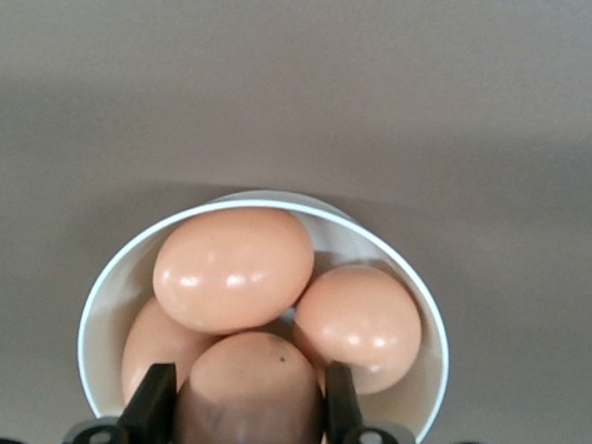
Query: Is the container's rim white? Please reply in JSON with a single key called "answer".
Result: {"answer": "yes"}
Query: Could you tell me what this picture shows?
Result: Several brown eggs sit in a round white container on a plain grey surface, with the dark fingers of a gripper reaching in from the bottom edge.
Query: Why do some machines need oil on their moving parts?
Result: Oil reduces friction, so the parts move smoothly and wear out more slowly.
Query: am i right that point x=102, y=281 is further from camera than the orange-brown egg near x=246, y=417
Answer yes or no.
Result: Yes.
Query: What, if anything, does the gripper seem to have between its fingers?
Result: There is a brown egg between its two black fingers.
